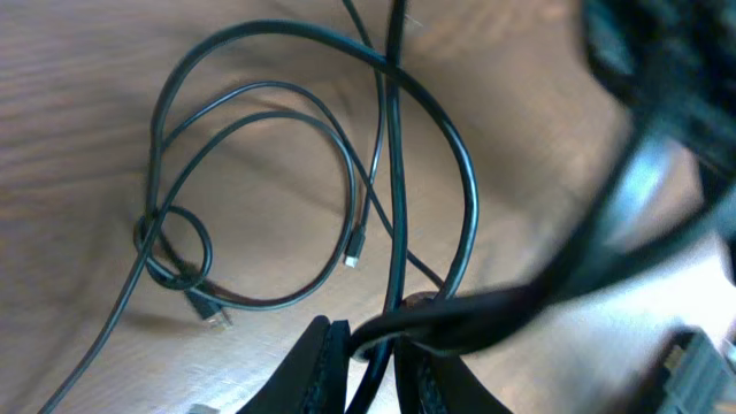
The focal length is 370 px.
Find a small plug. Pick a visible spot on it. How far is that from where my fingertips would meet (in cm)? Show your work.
Where the fingertips would meet: at (367, 339), depth ≈ 9.5 cm
Small plug: at (357, 242), depth ≈ 28.9 cm
Forward = object depth - fingertip depth = 28.9 - 9.5 = 19.4 cm
Right of the fingertips ≈ -1.0 cm
Down from the fingertips ≈ -0.7 cm
Distance = sqrt(forward^2 + right^2 + down^2) = sqrt(19.4^2 + (-1.0)^2 + (-0.7)^2) = 19.4 cm
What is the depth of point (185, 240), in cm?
24.1
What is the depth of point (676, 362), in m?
0.381
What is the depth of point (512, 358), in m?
0.321
